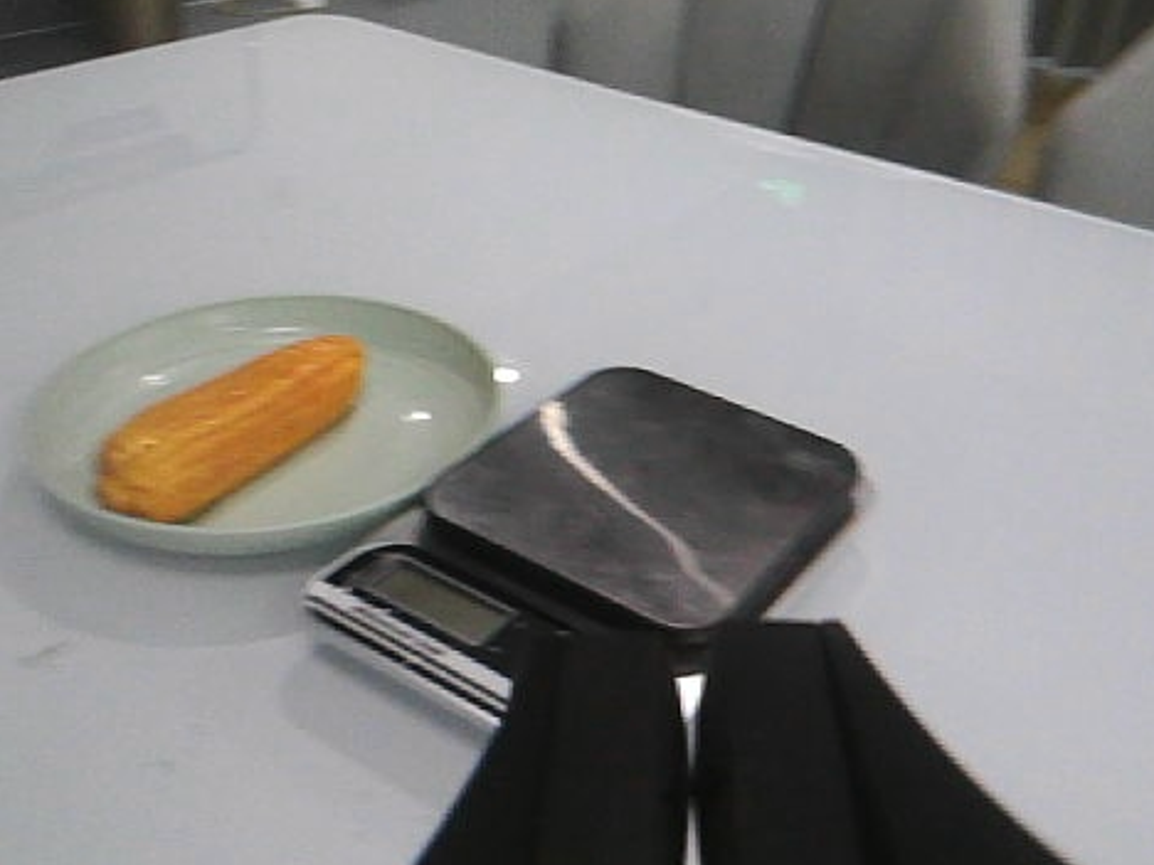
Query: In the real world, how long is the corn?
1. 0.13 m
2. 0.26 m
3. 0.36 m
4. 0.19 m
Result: 1.
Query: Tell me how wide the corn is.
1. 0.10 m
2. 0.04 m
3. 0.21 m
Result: 2.
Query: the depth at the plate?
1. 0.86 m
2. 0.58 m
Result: 2.
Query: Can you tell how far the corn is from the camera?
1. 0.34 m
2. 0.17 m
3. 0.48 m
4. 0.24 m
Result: 3.
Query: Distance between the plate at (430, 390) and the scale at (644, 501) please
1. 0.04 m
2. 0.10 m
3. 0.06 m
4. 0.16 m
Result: 4.
